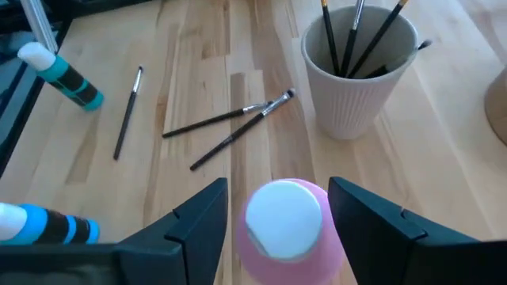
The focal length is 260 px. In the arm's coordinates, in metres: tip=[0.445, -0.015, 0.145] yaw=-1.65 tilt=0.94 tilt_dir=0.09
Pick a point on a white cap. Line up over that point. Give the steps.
White cap: pixel (283, 214)
Going straight down, the gripper lands at: (305, 247)
Gap right in the picture ≈ 0.001 m
Gap up in the picture ≈ -0.016 m, after correcting for the viewing angle (in raw pixels, the point is above the landing spot)
Picture right, in the arm's axes = (cos(yaw), sin(yaw)) = (cos(-1.65), sin(-1.65)) = (-0.079, -0.997)
Picture up, in the arm's axes = (-sin(yaw), cos(yaw)) = (0.997, -0.079)
Move = gap right * picture right + gap up * picture up = 0.001 * (-0.079, -0.997) + (-0.016) * (0.997, -0.079) = (-0.016, 0.000) m
Target = tip + move = (0.445, -0.015) + (-0.016, 0.000) = (0.429, -0.015) m
Distance to move = sqrt((-0.016)^2 + 0.000^2) = 0.016 m
Lined up already (within 0.02 m)? 0.016 < 0.02, so yes
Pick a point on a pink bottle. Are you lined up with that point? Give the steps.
Pink bottle: pixel (289, 245)
Going straight down, the gripper lands at: (305, 247)
Gap right in the picture ≈ 0.002 m
Gap up in the picture ≈ -0.026 m
Picture right, in the arm's axes = (cos(yaw), sin(yaw)) = (cos(-1.65), sin(-1.65)) = (-0.079, -0.997)
Picture up, in the arm's axes = (-sin(yaw), cos(yaw)) = (0.997, -0.079)
Move = gap right * picture right + gap up * picture up = 0.002 * (-0.079, -0.997) + (-0.026) * (0.997, -0.079) = (-0.026, 0.000) m
Target = tip + move = (0.445, -0.015) + (-0.026, 0.000) = (0.419, -0.015) m
Distance to move = sqrt((-0.026)^2 + 0.000^2) = 0.026 m
Lined up (within 0.02 m)? 0.026 >= 0.02, so no
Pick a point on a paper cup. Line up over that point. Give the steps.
Paper cup: pixel (349, 99)
Going straight down, the gripper lands at: (305, 247)
Gap right in the picture ≈ 0.048 m
Gap up in the picture ≈ 0.090 m
Picture right, in the arm's axes = (cos(yaw), sin(yaw)) = (cos(-1.65), sin(-1.65)) = (-0.079, -0.997)
Picture up, in the arm's axes = (-sin(yaw), cos(yaw)) = (0.997, -0.079)
Move = gap right * picture right + gap up * picture up = 0.048 * (-0.079, -0.997) + 0.090 * (0.997, -0.079) = (0.086, -0.055) m
Target = tip + move = (0.445, -0.015) + (0.086, -0.055) = (0.531, -0.070) m
Distance to move = sqrt(0.086^2 + (-0.055)^2) = 0.102 m
Lined up already (within 0.02 m)? 0.102 >= 0.02, so no
